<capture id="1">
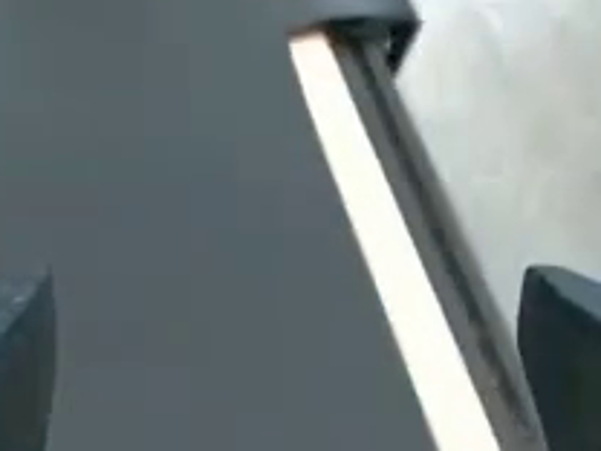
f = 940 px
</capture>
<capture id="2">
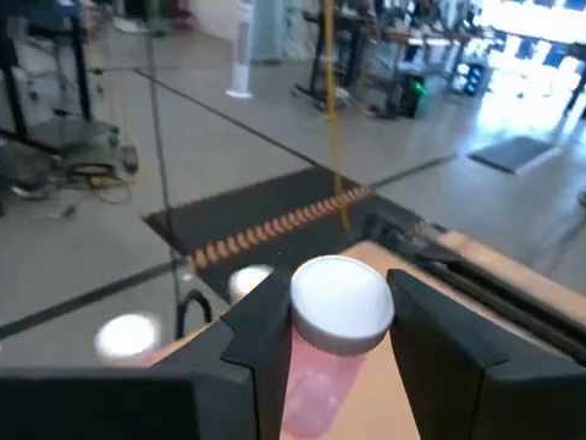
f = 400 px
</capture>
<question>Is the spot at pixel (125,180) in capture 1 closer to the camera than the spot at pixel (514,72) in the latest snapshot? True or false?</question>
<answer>true</answer>
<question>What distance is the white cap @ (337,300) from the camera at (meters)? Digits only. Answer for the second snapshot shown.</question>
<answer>0.096</answer>
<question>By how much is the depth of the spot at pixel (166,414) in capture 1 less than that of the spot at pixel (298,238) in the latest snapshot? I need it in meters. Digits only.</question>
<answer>1.862</answer>
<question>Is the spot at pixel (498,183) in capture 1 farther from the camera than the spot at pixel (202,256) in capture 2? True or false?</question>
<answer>false</answer>
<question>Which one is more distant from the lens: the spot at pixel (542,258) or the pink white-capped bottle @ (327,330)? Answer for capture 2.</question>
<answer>spot at pixel (542,258)</answer>
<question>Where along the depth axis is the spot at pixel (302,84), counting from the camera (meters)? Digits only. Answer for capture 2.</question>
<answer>4.741</answer>
